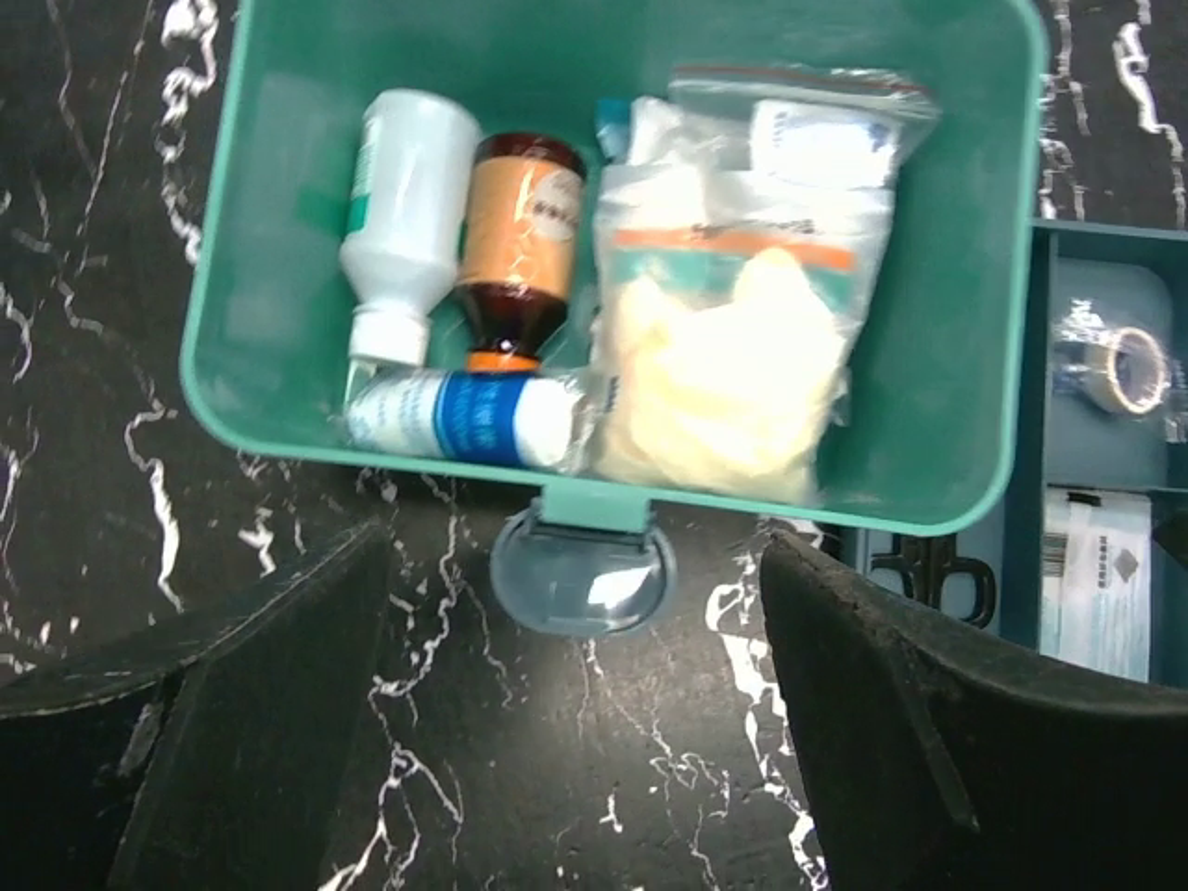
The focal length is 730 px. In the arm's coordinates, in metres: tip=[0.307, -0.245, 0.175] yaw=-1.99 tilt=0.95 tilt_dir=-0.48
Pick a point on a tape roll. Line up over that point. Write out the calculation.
Tape roll: at (1127, 379)
Where the gripper would land: (561, 535)
Error right in the image ≈ 0.244 m
Error up in the image ≈ 0.061 m
Image right, in the arm's axes = (cos(yaw), sin(yaw)) = (cos(-1.99), sin(-1.99)) = (-0.407, -0.913)
Image up, in the arm's axes = (-sin(yaw), cos(yaw)) = (0.913, -0.407)
Move = error right × image right + error up × image up = 0.244 × (-0.407, -0.913) + 0.061 × (0.913, -0.407) = (-0.044, -0.248) m
New position = tip + move = (0.307, -0.245) + (-0.044, -0.248) = (0.263, -0.493) m
Distance to move = √((-0.044)² + (-0.248)²) = 0.252 m
Lined up to begin with (within 0.02 m)? 0.252 ≥ 0.02, so no
